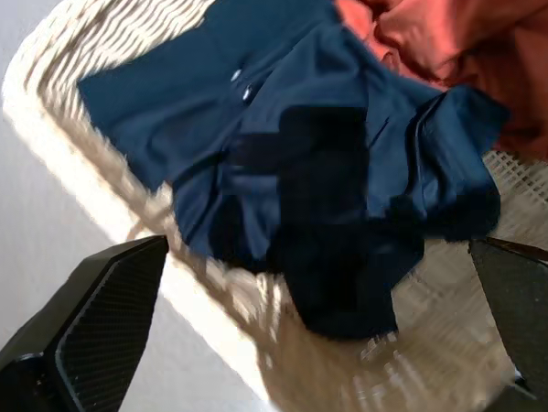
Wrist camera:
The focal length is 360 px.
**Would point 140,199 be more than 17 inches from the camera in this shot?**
no

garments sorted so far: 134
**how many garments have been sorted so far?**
134 garments

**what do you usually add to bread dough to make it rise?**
yeast

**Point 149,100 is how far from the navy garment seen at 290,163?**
4.2 inches

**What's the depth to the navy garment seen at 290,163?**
9.6 inches

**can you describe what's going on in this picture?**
a dark navy piece of clothing lies crumpled in a cream woven basket, with some coral-red fabric next to it. the gripper's dark fingers reach in from the lower left and the right edge, and there's a plain grey surface outside the basket.

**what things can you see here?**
a navy garment, some coral-red fabric, a cream woven basket, a grey surface and two dark gripper fingers.

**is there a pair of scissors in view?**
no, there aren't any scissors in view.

